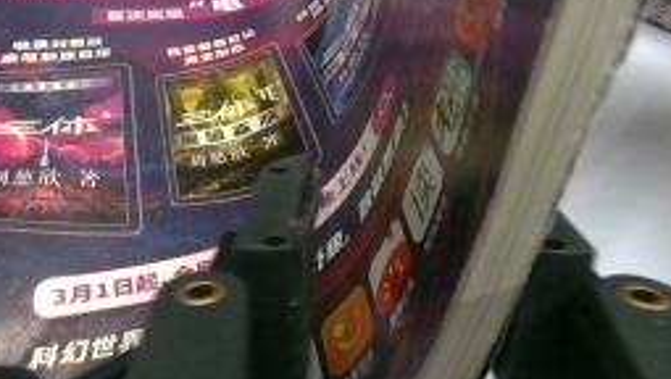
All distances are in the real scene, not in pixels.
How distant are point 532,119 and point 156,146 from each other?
0.411ft

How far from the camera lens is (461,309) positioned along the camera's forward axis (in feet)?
0.21

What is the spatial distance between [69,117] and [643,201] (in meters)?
0.18

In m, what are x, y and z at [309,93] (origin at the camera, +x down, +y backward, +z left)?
(-0.031, -0.183, 0.008)

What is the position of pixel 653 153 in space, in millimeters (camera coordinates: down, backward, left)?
(-13, -201, -112)

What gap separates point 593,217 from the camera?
6.84 inches

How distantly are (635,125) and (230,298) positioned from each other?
193 mm

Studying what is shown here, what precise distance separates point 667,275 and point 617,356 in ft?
0.39

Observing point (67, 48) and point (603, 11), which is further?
point (67, 48)

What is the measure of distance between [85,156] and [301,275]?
9.9 cm

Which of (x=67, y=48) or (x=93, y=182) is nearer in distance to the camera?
(x=93, y=182)

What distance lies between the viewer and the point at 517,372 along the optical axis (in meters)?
0.08

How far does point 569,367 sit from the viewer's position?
7.7 centimetres

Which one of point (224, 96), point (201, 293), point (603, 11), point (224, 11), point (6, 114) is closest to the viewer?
point (603, 11)

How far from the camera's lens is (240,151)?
16.4 cm

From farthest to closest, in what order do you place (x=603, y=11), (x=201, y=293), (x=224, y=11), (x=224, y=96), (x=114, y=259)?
1. (x=224, y=11)
2. (x=224, y=96)
3. (x=114, y=259)
4. (x=201, y=293)
5. (x=603, y=11)

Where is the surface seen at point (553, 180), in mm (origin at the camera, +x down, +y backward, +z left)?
(-1, -58, -22)

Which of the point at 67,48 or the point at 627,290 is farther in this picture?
the point at 67,48

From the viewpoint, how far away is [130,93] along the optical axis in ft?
0.57

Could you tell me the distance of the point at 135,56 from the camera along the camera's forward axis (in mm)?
186

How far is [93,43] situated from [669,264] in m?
0.19

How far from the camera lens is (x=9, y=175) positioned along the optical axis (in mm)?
144

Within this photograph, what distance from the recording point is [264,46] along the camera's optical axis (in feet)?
0.66
